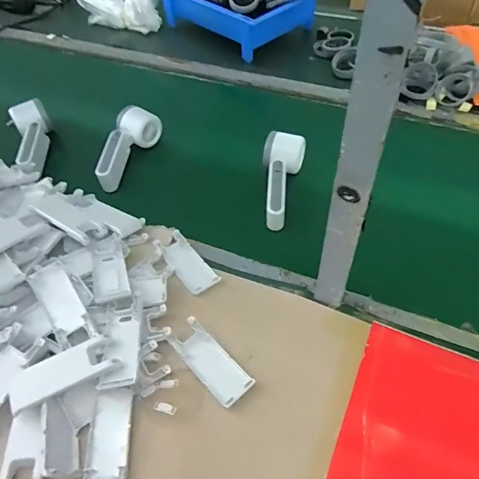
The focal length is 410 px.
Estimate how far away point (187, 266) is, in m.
0.516
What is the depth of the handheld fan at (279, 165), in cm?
60.0
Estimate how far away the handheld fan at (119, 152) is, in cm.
66.5
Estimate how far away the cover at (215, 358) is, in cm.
43.6
